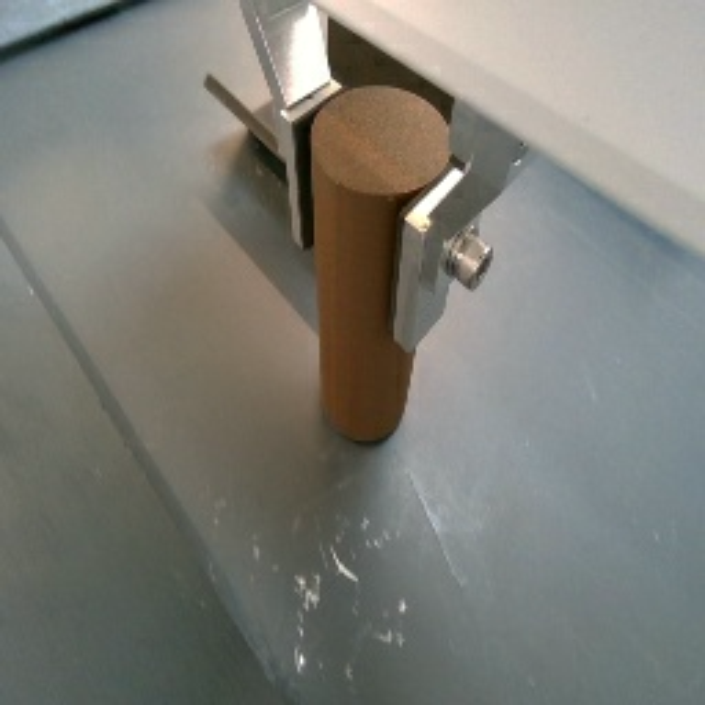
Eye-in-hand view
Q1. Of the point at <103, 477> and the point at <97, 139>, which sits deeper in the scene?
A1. the point at <97, 139>

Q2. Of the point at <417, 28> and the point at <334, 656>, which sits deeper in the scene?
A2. the point at <334, 656>

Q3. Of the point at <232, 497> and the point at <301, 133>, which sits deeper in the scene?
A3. the point at <232, 497>

